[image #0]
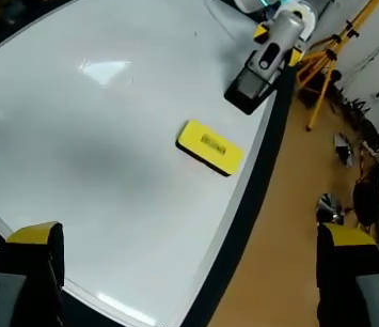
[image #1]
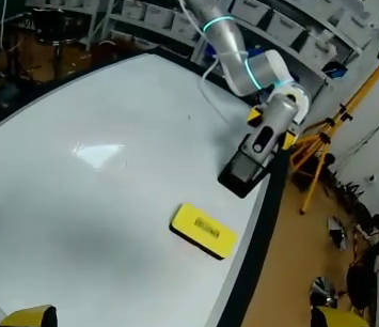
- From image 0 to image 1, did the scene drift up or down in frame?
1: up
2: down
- 2: down
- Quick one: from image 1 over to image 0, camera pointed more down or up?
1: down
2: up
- 1: down
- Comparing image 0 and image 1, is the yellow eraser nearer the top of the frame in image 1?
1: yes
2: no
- 2: no
